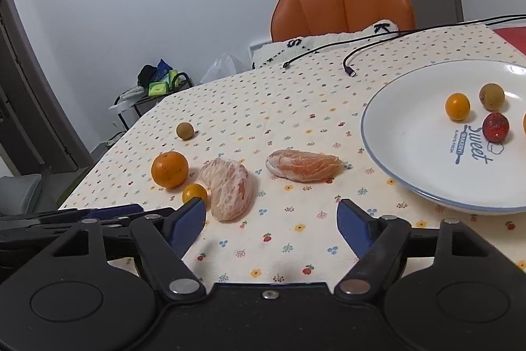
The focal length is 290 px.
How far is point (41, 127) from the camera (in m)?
2.34
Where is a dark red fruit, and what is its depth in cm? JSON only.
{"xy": [495, 127], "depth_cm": 18.7}
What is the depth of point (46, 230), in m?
0.13
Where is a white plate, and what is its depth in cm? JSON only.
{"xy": [410, 136], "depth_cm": 24.1}
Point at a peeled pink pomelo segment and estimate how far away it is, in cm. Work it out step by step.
Pixel: (293, 164)
Edge pixels: (301, 182), (305, 152)
Span in the image = √((305 - 301)² + (182 - 152)²) = 30 px
Actual span ≈ 2.7 cm
Distance = focal length · actual span / span in the image = 290 · 2.7 / 30 = 26.1 cm
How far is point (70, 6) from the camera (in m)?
1.85
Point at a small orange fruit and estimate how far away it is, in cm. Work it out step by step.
Pixel: (169, 168)
Edge pixels: (169, 151), (169, 188)
Span in the image = 188 - 151 = 37 px
Actual span ≈ 4.0 cm
Distance = focal length · actual span / span in the image = 290 · 4.0 / 37 = 31.4 cm
